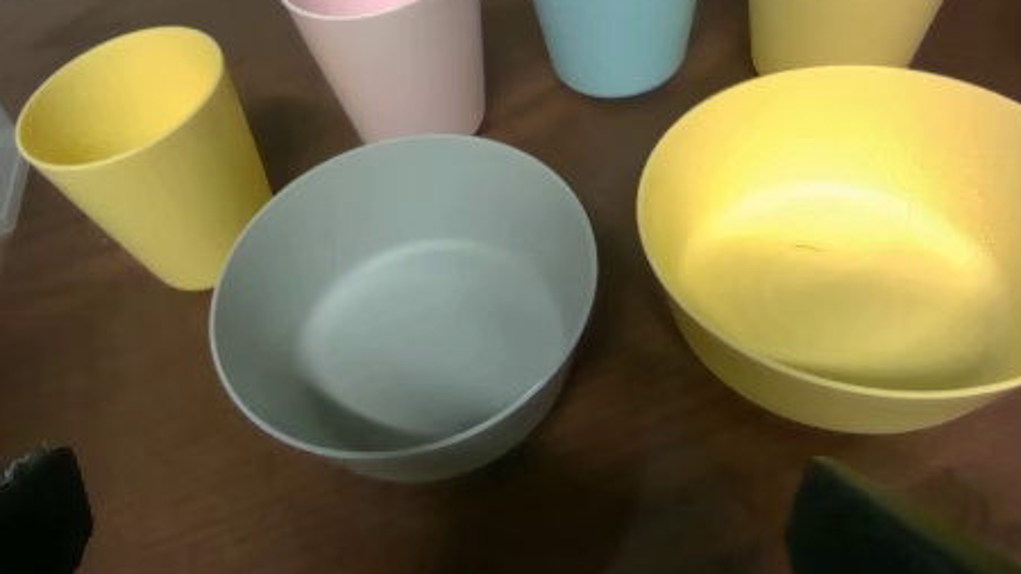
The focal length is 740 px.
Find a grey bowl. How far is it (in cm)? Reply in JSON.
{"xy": [404, 291], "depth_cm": 27.4}
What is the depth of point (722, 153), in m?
0.24
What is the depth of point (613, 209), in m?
0.28
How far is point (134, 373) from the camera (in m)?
0.28
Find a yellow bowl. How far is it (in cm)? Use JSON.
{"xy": [890, 232], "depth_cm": 24.3}
